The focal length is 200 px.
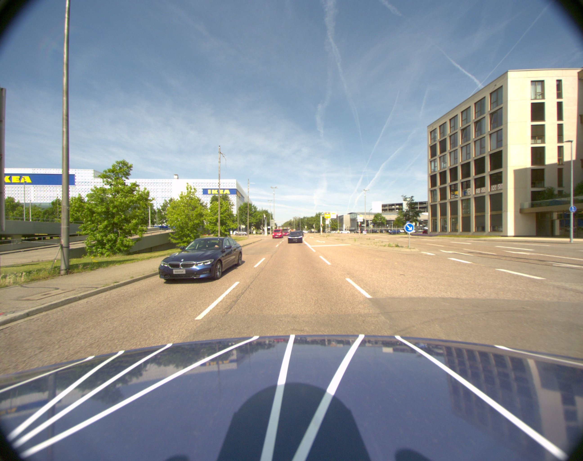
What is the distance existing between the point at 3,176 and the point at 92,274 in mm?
3983

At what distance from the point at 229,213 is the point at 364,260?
106 feet

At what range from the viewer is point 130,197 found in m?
14.1

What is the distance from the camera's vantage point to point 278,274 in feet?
27.0

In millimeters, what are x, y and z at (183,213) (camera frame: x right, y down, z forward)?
(-12852, -2256, 24073)

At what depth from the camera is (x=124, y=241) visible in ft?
46.7

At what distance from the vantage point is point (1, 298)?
5.26 m

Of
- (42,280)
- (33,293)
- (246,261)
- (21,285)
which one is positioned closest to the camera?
(33,293)

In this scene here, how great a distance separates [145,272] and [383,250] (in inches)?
586

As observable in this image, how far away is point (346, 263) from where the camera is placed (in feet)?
35.7

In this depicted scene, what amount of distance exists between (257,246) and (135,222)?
12.1 meters

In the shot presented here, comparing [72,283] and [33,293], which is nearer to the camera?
[33,293]

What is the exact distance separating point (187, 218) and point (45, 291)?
20.8m

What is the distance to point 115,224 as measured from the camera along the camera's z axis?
1402 cm

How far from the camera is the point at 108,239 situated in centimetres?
1349

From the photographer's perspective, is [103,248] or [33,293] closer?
[33,293]

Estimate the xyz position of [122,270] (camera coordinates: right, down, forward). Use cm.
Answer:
(-746, 165, 900)

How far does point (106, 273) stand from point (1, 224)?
10.2 feet

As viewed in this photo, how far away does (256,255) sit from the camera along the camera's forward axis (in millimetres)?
15149

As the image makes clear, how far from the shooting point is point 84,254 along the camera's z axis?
14.6 meters

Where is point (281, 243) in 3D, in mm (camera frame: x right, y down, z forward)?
(-1457, 1403, 27296)

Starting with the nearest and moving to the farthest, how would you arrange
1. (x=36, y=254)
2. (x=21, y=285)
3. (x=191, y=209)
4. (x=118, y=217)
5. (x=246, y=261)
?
(x=21, y=285) → (x=246, y=261) → (x=118, y=217) → (x=36, y=254) → (x=191, y=209)

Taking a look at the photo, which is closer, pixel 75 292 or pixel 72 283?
pixel 75 292
